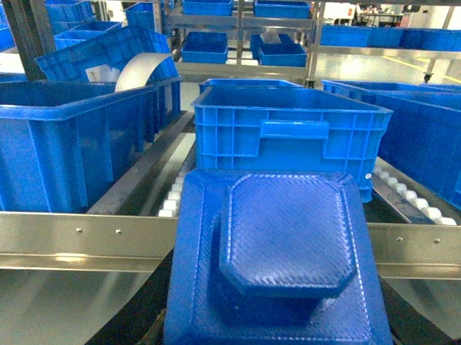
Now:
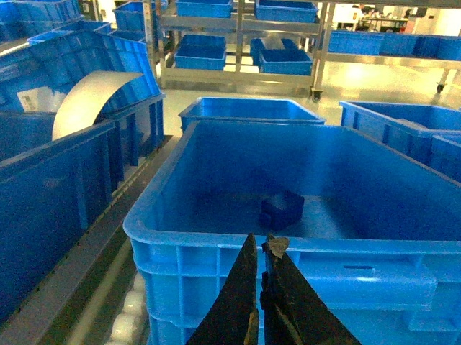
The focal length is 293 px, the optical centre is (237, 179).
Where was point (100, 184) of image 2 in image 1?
[147, 127]
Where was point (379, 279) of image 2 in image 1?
[303, 123]
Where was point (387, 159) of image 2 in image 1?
[336, 102]
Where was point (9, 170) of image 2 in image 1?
[118, 97]
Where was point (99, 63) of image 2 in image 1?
[142, 48]
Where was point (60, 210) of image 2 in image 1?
[131, 133]
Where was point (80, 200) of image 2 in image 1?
[139, 132]
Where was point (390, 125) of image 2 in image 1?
[352, 91]
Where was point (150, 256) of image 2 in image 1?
[202, 116]
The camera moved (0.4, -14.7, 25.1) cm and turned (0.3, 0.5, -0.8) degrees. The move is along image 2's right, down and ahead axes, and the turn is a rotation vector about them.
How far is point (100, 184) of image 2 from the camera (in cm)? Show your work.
In image 1: (147, 127)
Lens distortion: small
With the camera's turn undone = (147, 127) rotated by (-0.3, -0.5, 0.8) degrees = (145, 127)
Disparity in y = 127 - 184 = -57 px
Pixels from centre = 127 - 179 = -52 px
Depth = (focal length * move down - pixels from centre * move ahead) / disparity = (293 * (-14.7) - (-52) * 25.1) / (-57) = (-4307.1 - (-1305.2)) / (-57) = -3001.9 / (-57) = 52.7 cm
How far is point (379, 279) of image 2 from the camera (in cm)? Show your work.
In image 1: (303, 123)
Lens distortion: small
With the camera's turn undone = (303, 123) rotated by (-0.3, -0.5, 0.8) degrees = (301, 126)
Disparity in y = 126 - 279 = -153 px
Pixels from centre = 126 - 179 = -53 px
Depth = (focal length * move down - pixels from centre * move ahead) / disparity = (293 * (-14.7) - (-53) * 25.1) / (-153) = (-4307.1 - (-1330.3)) / (-153) = -2976.8 / (-153) = 19.5 cm
